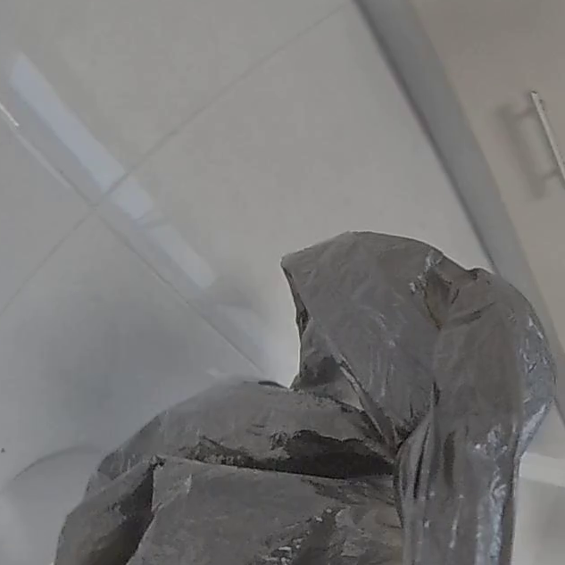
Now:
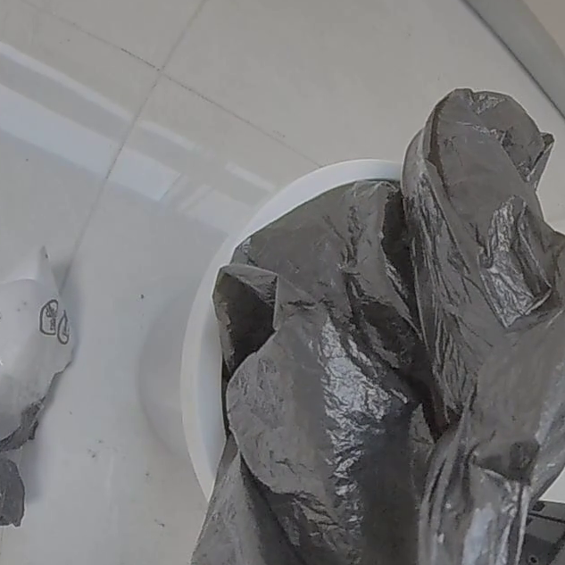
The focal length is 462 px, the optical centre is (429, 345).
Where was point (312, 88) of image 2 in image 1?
[254, 259]
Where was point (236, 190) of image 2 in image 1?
[134, 359]
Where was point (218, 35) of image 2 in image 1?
[170, 179]
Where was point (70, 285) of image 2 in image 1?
out of view
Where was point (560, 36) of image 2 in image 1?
[531, 251]
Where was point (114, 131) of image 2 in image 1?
[22, 265]
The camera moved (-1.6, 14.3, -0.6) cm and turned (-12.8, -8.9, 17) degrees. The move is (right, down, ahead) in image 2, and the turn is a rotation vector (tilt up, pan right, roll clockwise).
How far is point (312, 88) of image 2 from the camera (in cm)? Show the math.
In image 1: (254, 259)
Lens distortion: too large to triangulate
Estimated depth ≈ 47.4 cm
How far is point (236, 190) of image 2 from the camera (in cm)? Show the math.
In image 1: (134, 359)
Lens distortion: too large to triangulate
Estimated depth ≈ 41.3 cm
